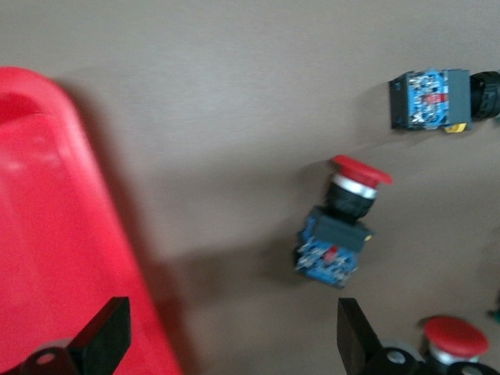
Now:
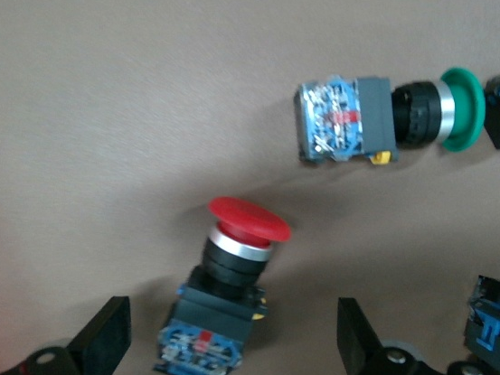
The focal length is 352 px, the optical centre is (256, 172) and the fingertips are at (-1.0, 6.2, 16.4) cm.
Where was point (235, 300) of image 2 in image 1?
[354, 226]
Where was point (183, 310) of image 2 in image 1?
[319, 231]
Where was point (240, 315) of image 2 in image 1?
[357, 236]
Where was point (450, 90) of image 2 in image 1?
out of view
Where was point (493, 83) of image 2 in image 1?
out of view
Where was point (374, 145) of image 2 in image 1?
[456, 119]
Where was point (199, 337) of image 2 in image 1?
[329, 250]
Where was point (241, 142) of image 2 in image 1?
[347, 114]
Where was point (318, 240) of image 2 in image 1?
[403, 188]
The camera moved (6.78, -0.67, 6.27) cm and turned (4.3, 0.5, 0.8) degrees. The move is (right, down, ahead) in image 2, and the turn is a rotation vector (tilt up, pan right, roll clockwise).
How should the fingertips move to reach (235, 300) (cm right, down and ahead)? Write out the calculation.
Match in image 1: (354, 226)
Lens distortion: small
Corrected for the turn = (354, 226) rotated by (-4.3, -0.5, -0.8) degrees = (353, 252)
Shift in x = 353 - 235 = 118 px
Pixels from centre = 353 - 256 = 97 px
Depth = (focal length * move right - pixels from centre * move ahead) / shift = (352 * 6.78 - 97 * 6.27) / 118 = (2386.56 - 608.19) / 118 = 1778.37 / 118 = 15.1 cm
Right of the camera = (x - centre x) * depth / focal length = (235 - 256) * 15.1 / 352 = -0.9 cm
Down from the camera = (y - centre y) * depth / focal length = (300 - 172) * 15.1 / 352 = 5.5 cm
From the fingertips = (right, down, depth) - fingertips = (-0.9, 5.5, 15.1) - (-1.0, 6.2, 16.4) = (0.1, -0.7, -1.3) cm
Between the fingers? yes
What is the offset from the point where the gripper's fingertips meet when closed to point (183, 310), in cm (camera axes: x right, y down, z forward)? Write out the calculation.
Match in image 1: (319, 231)
Lens distortion: small
Corrected for the turn = (319, 231) rotated by (-4.3, -0.5, -0.8) degrees = (318, 258)
Shift in x = 318 - 183 = 135 px
Pixels from centre = 318 - 256 = 62 px
Depth = (focal length * move right - pixels from centre * move ahead) / shift = (352 * 6.78 - 62 * 6.27) / 135 = (2386.56 - 388.74) / 135 = 1997.82 / 135 = 14.8 cm
Right of the camera = (x - centre x) * depth / focal length = (183 - 256) * 14.8 / 352 = -3.1 cm
Down from the camera = (y - centre y) * depth / focal length = (310 - 172) * 14.8 / 352 = 5.8 cm
From the fingertips = (right, down, depth) - fingertips = (-3.1, 5.8, 14.8) - (-1.0, 6.2, 16.4) = (-2.1, -0.4, -1.6) cm
Between the fingers? maybe
